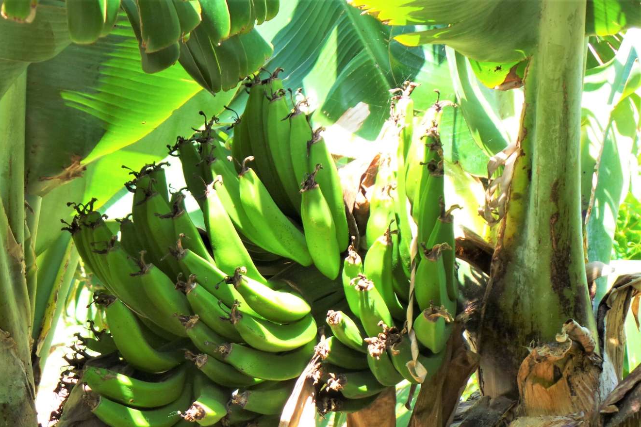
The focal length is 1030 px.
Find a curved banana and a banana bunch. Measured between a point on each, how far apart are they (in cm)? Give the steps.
Curved banana: pixel (279, 138), depth ≈ 142.9 cm
Banana bunch: pixel (396, 276), depth ≈ 139.1 cm
Offset across the image ≈ 24.9 cm
Depth offset = 142.9 − 139.1 = 3.8 cm
Distance = √(offset across the image² + depth offset²) = √(24.9² + 3.8²) = 25.2 cm
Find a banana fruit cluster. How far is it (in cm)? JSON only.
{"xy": [202, 308], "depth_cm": 135.7}
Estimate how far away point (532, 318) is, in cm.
140.4
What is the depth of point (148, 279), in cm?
136.0
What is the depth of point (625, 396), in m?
1.382
